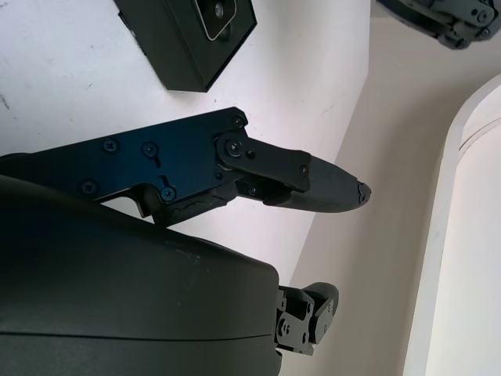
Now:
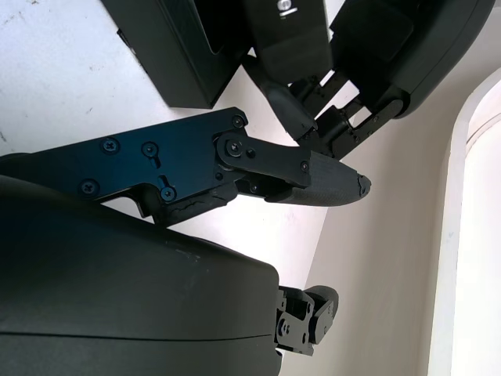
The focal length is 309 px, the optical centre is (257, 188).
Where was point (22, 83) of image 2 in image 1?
[26, 55]
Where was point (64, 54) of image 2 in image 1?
[67, 31]
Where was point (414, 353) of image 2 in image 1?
[394, 348]
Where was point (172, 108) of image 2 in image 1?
[169, 91]
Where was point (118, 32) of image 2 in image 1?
[119, 14]
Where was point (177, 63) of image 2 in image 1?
[174, 47]
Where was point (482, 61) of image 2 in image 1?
[482, 67]
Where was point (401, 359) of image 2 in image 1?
[382, 353]
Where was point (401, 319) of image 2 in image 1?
[384, 315]
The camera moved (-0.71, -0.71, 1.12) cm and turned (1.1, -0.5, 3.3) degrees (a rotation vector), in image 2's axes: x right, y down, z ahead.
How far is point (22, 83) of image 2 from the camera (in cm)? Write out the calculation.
Match in image 1: (26, 55)
Lens distortion: small
With the camera's turn undone = (26, 55) rotated by (-1.1, 0.5, -3.3) degrees = (25, 76)
Parallax in y = 76 - 83 = -7 px, too small to triangulate
Depth by eye: about 13.6 cm
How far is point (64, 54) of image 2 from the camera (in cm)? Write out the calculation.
Match in image 1: (67, 31)
Lens distortion: small
With the camera's turn undone = (67, 31) rotated by (-1.1, 0.5, -3.3) degrees = (64, 50)
Parallax in y = 50 - 54 = -4 px, too small to triangulate
Depth by eye: about 15.0 cm
